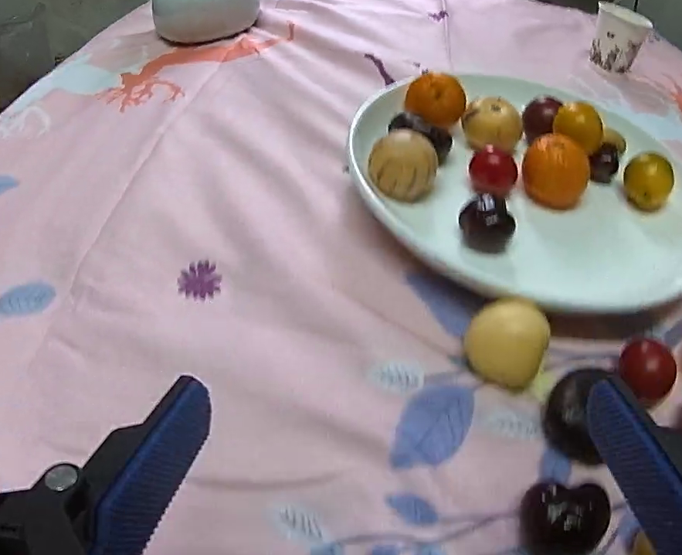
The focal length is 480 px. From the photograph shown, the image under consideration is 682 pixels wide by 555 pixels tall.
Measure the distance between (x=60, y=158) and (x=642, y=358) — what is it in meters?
0.414

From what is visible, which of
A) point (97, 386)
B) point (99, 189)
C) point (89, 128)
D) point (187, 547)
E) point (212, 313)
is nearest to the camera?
point (187, 547)

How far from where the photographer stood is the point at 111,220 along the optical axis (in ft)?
0.919

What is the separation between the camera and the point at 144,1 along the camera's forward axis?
1.092 m

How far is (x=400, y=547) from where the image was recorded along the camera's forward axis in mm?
156

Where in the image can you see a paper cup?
(620, 38)

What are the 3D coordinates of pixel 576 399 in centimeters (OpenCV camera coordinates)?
(9.6, 5.2, 17.6)

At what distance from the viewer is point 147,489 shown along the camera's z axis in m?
0.082

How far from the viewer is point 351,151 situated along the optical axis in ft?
0.897

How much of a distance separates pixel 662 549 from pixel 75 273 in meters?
0.289

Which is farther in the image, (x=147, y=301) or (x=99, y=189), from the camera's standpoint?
(x=99, y=189)

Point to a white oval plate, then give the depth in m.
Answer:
[589,264], 0.254 m

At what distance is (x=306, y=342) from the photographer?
0.223m

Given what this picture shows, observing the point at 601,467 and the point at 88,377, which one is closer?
the point at 601,467

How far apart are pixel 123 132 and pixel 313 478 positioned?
316mm

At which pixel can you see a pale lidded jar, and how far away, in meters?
(205,1), 0.466 meters

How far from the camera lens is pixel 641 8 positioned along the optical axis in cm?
96.7

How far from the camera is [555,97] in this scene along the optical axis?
0.323 m

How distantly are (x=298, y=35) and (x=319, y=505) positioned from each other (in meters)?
0.496

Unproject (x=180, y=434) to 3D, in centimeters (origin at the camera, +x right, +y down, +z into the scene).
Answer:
(-3.7, 3.5, 9.9)
